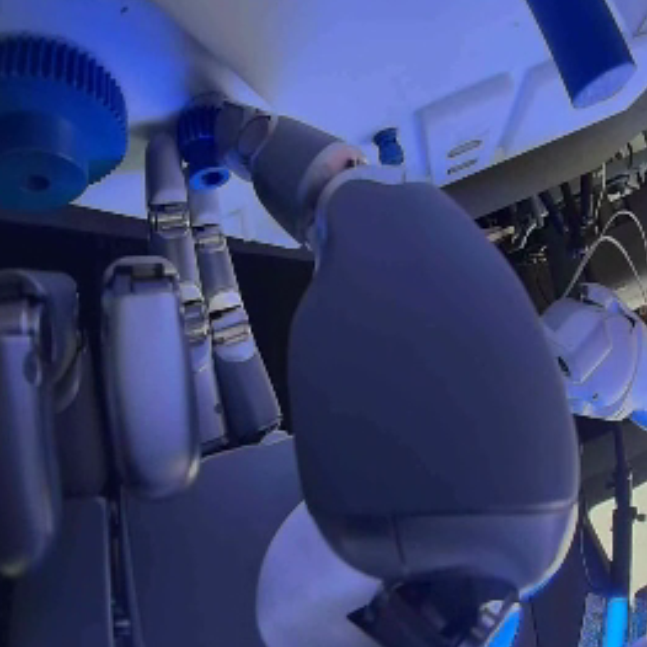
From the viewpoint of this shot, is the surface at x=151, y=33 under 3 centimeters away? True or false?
False
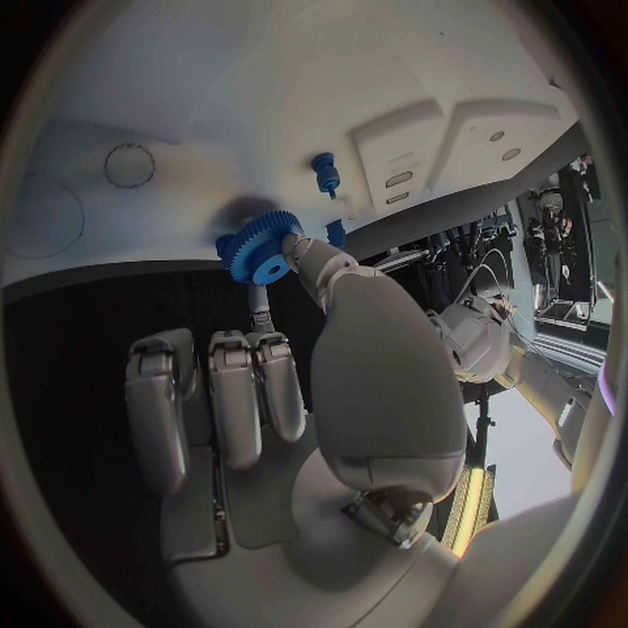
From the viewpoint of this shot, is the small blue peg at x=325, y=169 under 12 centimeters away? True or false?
True
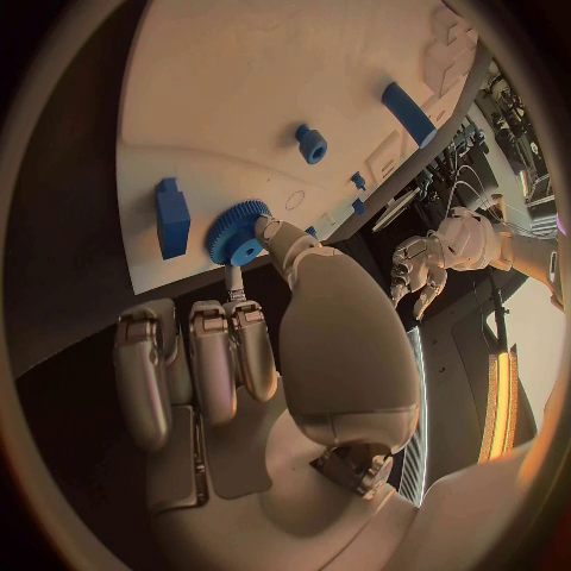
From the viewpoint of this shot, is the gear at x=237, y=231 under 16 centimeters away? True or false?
True
